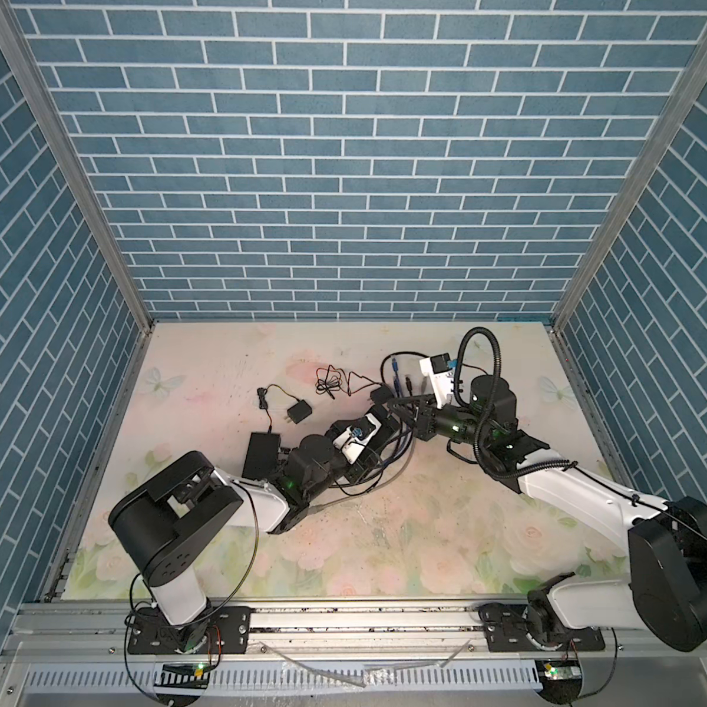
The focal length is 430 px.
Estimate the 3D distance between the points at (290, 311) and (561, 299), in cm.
77.3
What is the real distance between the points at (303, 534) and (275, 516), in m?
0.24
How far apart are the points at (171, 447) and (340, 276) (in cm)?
59.9
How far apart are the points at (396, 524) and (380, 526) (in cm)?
3.2
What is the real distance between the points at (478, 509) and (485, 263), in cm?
61.6
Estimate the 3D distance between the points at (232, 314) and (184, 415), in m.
0.36
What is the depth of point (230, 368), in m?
1.13
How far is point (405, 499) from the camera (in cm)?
90.9
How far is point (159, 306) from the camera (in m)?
1.25
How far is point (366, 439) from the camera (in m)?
0.76
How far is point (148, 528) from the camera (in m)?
0.47
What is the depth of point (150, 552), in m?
0.45
